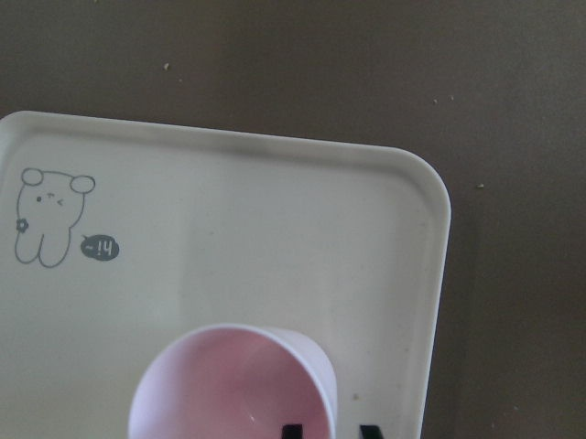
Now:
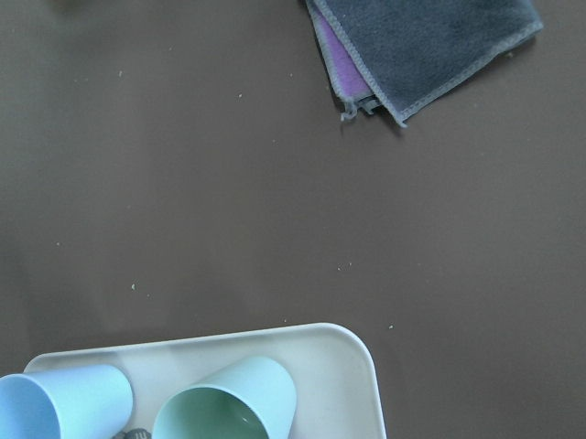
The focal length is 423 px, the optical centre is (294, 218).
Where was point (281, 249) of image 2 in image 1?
[368, 63]
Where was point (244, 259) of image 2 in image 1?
[317, 65]
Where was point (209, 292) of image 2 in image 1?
[257, 94]
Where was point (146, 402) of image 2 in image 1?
[128, 207]
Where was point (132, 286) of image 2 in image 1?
[164, 68]
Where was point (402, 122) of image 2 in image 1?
out of view
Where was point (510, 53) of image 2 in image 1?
out of view
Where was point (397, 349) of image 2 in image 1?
[480, 216]
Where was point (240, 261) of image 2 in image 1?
[310, 66]
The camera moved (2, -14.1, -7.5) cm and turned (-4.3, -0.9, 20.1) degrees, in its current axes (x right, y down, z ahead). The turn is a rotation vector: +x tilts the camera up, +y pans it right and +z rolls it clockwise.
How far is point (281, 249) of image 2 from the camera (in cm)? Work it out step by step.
Same point in image 1: (368, 63)
Lens distortion: small
Corrected for the turn = (368, 63) rotated by (4.3, 0.9, -20.1) degrees = (312, 8)
Disparity in y = 8 − 249 = -241 px
Pixels from centre = 8 − 218 = -210 px
Depth = (focal length × move down − pixels from centre × move ahead) ÷ disparity = (423 × (-14.1) − (-210) × (-7.5)) ÷ (-241) = (-5964.3 − 1575) ÷ (-241) = -7539.3 ÷ (-241) = 31.3 cm
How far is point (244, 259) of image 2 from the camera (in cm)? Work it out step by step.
Same point in image 1: (317, 65)
Lens distortion: small
Corrected for the turn = (317, 65) rotated by (4.3, 0.9, -20.1) degrees = (263, 29)
Disparity in y = 29 − 259 = -230 px
Pixels from centre = 29 − 218 = -189 px
Depth = (focal length × move down − pixels from centre × move ahead) ÷ disparity = (423 × (-14.1) − (-189) × (-7.5)) ÷ (-230) = (-5964.3 − 1417.5) ÷ (-230) = -7381.8 ÷ (-230) = 32.1 cm
